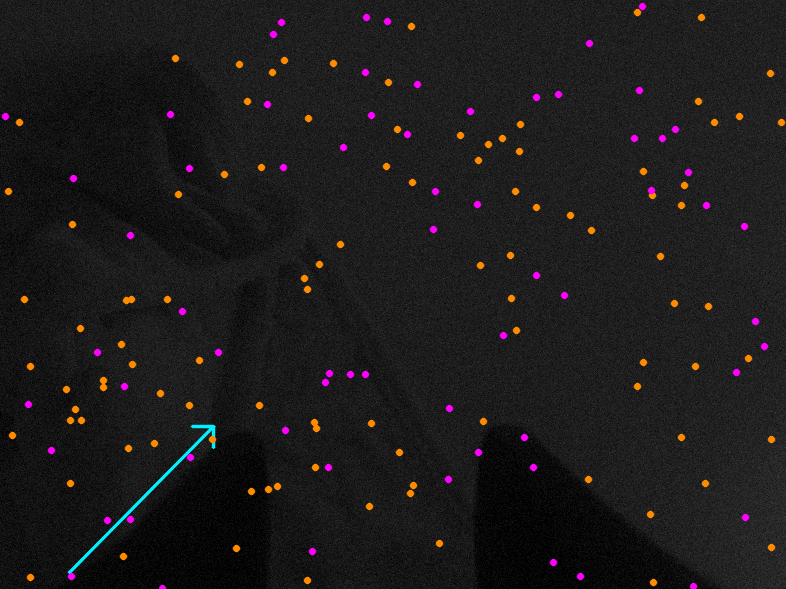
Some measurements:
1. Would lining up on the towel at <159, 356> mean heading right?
No.
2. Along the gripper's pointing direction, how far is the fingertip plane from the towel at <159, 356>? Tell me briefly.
Around 0.314 metres forward.
